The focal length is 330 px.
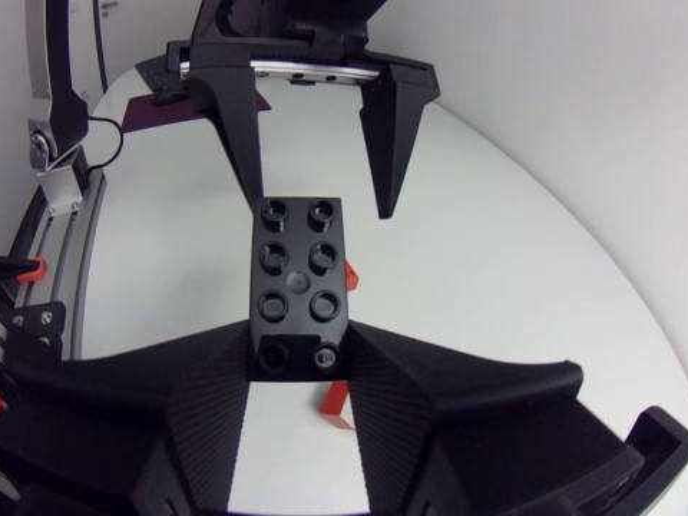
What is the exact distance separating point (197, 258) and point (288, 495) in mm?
273

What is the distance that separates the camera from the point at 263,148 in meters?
0.549

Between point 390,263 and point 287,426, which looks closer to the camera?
point 287,426

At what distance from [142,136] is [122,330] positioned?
45.2 centimetres

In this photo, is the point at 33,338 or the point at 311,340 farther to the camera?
the point at 33,338

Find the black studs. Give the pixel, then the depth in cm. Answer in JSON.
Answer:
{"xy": [298, 280], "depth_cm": 10.8}

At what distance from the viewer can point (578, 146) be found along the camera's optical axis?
1.799 ft

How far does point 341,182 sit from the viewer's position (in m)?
0.505

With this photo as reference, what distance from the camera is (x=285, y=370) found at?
0.097 meters

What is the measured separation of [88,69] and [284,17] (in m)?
2.890

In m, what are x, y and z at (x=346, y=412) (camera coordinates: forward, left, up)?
(0.230, -0.004, -0.118)

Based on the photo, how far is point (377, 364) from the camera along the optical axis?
0.072 meters

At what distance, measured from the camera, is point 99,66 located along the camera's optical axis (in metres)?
1.727

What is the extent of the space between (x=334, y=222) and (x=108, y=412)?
0.095 meters

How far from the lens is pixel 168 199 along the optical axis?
0.414 m

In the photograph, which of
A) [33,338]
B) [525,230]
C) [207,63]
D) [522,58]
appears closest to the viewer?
[207,63]

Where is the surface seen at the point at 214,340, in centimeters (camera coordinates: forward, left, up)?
(7.4, 3.2, -2.1)

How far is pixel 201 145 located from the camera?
0.530 m
